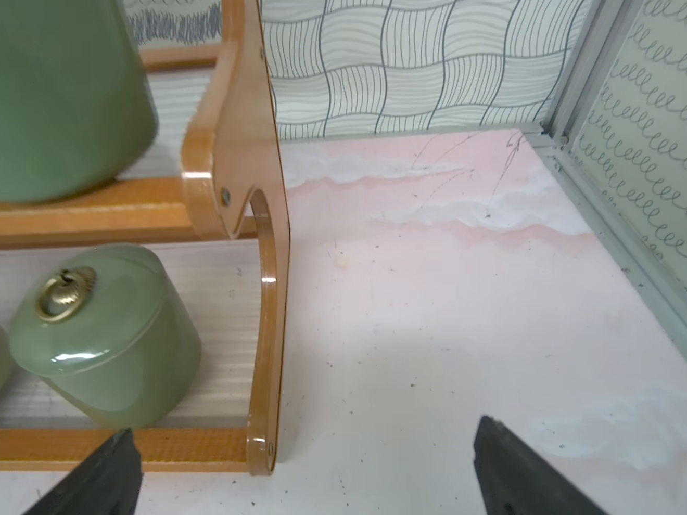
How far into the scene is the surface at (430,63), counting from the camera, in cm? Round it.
41cm or so.
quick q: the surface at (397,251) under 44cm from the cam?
Yes.
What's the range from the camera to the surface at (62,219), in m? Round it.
0.11m from the camera.
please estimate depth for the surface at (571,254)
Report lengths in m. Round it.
0.31m from the camera.
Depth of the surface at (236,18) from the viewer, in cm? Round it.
Around 15cm.
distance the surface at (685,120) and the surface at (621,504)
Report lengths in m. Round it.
0.31m
